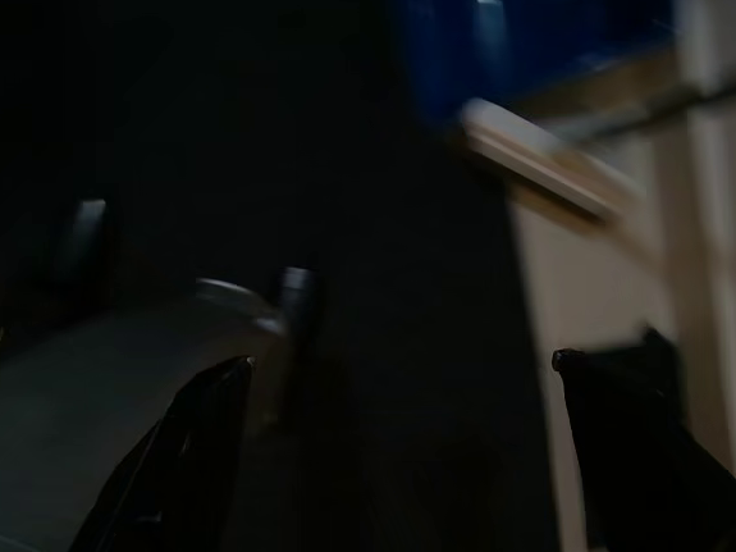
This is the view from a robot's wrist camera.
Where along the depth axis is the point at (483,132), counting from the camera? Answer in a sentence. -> The camera sees the point at (483,132) at a depth of 50.1 cm.
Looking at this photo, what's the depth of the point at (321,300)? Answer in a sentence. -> In this image, the depth of the point at (321,300) is roughly 56.4 cm.
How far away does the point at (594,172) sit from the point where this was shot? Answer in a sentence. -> In camera coordinates, the point at (594,172) has a depth of 52.7 cm.
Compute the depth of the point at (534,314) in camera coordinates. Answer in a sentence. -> The point at (534,314) lies at roughly 59.5 cm from the camera.
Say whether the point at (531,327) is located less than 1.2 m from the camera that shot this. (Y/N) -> Y
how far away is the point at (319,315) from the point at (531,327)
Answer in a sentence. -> The 3D distance between the point at (531,327) and the point at (319,315) comes to 24.4 cm.
